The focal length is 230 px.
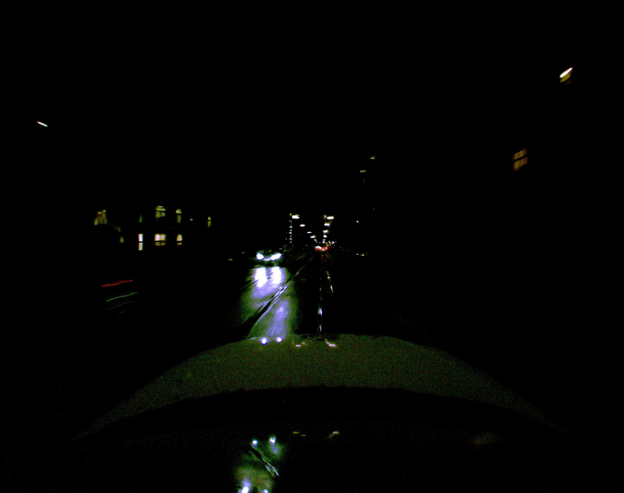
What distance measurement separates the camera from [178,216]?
106ft

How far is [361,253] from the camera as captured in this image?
97.2ft

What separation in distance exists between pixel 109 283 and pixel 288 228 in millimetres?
56220

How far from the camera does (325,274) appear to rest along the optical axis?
12534mm

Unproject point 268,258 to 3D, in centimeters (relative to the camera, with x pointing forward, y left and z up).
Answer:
(2099, 430, -116)

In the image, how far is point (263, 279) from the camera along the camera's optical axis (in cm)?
1108

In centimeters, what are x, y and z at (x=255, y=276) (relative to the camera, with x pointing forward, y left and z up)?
(1228, 323, -161)

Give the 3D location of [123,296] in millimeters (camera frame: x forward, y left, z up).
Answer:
(4995, 4121, -1079)

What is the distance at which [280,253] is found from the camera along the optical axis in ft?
70.6

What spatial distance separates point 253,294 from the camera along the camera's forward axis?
7.45m

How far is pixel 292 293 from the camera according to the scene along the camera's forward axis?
765cm

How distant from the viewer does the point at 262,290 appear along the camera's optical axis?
8.08m

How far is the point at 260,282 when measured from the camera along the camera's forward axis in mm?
9927

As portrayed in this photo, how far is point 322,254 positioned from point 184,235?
33.5 meters

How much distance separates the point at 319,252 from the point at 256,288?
5130 cm
